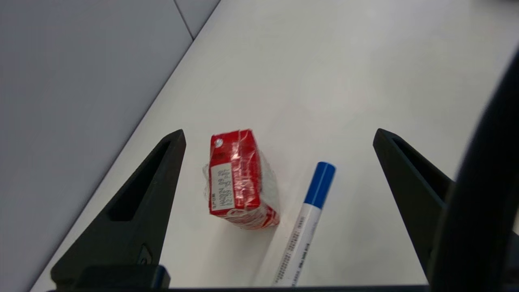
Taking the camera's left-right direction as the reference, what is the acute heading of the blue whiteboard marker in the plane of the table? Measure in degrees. ~66°
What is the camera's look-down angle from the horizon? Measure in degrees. ~65°
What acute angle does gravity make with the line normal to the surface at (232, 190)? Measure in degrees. ~2°
